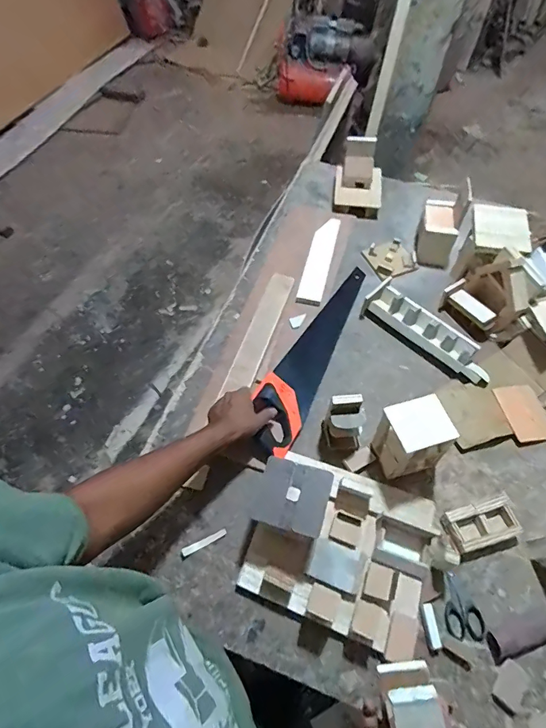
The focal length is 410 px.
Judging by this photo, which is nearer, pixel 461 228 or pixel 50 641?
pixel 50 641

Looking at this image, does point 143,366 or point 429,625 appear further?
point 143,366

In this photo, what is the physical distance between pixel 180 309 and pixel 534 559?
5.611 ft

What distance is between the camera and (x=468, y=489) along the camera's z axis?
731 millimetres

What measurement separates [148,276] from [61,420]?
0.849 m

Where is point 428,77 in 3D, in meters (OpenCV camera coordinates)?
(0.552, -1.015, 1.443)

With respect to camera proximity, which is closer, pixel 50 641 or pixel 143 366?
pixel 50 641

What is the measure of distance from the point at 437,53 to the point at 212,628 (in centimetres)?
176.7

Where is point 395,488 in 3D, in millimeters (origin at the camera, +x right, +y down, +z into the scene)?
(214, 218, 712)

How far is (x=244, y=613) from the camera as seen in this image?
0.631 metres

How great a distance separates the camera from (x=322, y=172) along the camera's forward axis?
3.907ft

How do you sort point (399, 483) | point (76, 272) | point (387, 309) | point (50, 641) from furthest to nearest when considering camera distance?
1. point (76, 272)
2. point (387, 309)
3. point (399, 483)
4. point (50, 641)

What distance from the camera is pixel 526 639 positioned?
24.13 inches

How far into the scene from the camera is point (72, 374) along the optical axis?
184.1 centimetres

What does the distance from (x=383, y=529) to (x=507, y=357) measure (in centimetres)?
48.8

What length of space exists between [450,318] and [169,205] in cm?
201.1

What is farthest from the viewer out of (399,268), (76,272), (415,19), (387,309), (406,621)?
(76,272)

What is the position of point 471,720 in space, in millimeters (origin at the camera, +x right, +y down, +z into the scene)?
(278, 499, 569)

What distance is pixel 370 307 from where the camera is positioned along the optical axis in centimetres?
92.4

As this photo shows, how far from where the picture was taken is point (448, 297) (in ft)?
3.043

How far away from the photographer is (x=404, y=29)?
1316 mm

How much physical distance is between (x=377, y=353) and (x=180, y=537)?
540mm

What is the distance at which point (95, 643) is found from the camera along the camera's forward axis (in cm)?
27.5
